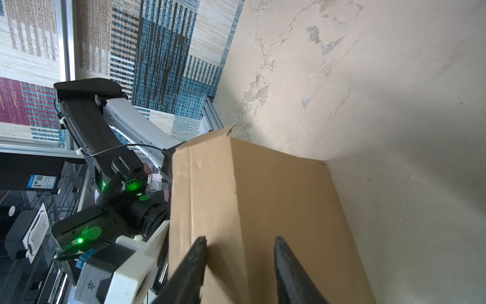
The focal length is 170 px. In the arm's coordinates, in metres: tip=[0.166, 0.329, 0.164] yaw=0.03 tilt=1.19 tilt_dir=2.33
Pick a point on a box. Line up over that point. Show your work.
Box: at (220, 204)
Where the gripper would land: (238, 247)
Offset right in the picture ~ -0.003 m
Offset up in the picture ~ 0.022 m
Picture right, in the arm's axes = (cos(yaw), sin(yaw)) = (cos(0.03), sin(0.03)) = (1.000, 0.030)
Picture up, in the arm's axes = (-sin(yaw), cos(yaw)) = (-0.030, 1.000)
Move = offset right * picture right + offset up * picture up = -0.003 * (1.000, 0.030) + 0.022 * (-0.030, 1.000) = (-0.004, 0.022) m
Goal = tip + move = (0.166, 0.329) + (-0.004, 0.022) = (0.162, 0.351) m
Distance to move = sqrt((-0.004)**2 + 0.022**2) = 0.022 m
Already lined up (within 0.02 m)? 0.022 >= 0.02, so no
